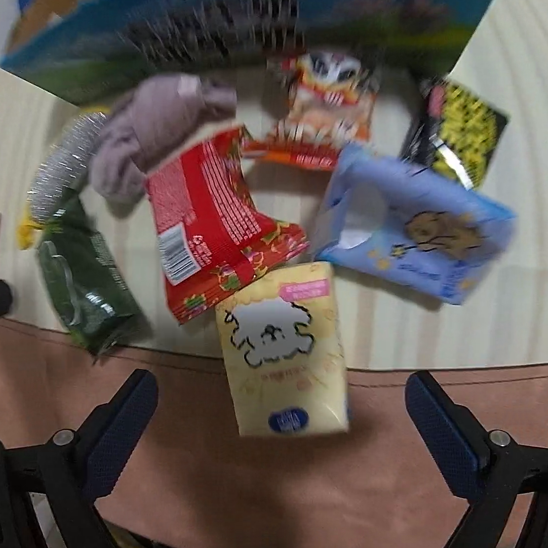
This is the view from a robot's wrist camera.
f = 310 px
Query: What does the cream tissue pack measure across? (Unit: centimeters) Digits only.
Result: 6.1
Query: Judging from the image, how far is the cream tissue pack at [288, 351] from the green packet at [86, 282]? (Unit: centimeters) Digits only.
Result: 13.6
